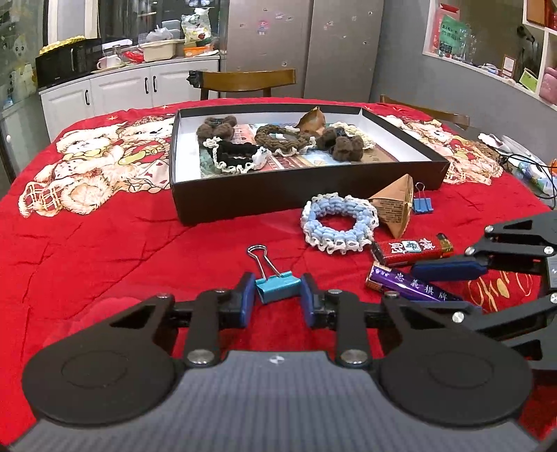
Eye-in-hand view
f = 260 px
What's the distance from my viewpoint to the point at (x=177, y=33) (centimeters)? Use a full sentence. The point at (x=177, y=33) appears at a camera distance of 144.6 cm.
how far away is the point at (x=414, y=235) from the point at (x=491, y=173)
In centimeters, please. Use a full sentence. A straight line from the point at (x=491, y=173) to the point at (x=414, y=235) would be 34.3 cm long.
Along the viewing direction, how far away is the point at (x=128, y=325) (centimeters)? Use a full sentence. From the lens, the point at (x=128, y=325) is about 7.4 cm away.
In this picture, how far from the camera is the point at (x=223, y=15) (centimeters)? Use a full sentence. The point at (x=223, y=15) appears at a camera distance of 113.4 cm.
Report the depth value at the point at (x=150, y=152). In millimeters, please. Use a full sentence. The estimated depth of the point at (x=150, y=152) from the camera is 312 mm.
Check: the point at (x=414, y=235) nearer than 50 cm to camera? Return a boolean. true
